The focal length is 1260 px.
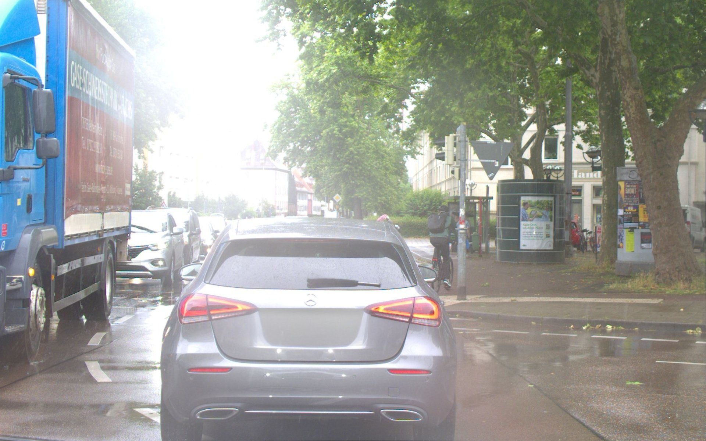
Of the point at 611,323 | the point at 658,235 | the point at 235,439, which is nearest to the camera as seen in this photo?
the point at 235,439

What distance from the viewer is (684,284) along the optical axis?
2703 centimetres

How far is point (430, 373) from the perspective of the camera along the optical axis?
695cm

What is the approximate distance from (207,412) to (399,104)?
4646cm

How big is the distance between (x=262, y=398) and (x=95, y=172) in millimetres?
7929

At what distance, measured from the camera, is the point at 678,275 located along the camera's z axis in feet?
89.2

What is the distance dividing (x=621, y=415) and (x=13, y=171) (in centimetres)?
553

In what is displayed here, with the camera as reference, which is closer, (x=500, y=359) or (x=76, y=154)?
(x=500, y=359)

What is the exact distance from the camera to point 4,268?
432 inches

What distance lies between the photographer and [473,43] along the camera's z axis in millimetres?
42795

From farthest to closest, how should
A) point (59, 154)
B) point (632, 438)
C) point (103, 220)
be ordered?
1. point (103, 220)
2. point (59, 154)
3. point (632, 438)

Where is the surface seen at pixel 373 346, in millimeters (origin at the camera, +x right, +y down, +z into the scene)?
(123, 709, 6892)

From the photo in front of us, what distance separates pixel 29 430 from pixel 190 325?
2132mm

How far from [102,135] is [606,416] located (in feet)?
25.3

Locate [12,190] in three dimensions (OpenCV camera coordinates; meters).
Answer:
(-2.94, -0.22, 10.96)

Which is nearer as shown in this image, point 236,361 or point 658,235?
point 236,361

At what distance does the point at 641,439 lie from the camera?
8556 mm

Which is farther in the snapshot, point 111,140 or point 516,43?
point 516,43

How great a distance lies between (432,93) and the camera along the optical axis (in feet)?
168

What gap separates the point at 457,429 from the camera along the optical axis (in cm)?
693

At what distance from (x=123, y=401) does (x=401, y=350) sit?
154cm

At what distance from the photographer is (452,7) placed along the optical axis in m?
42.5

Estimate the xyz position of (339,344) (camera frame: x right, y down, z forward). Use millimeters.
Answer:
(-66, 722, 7117)
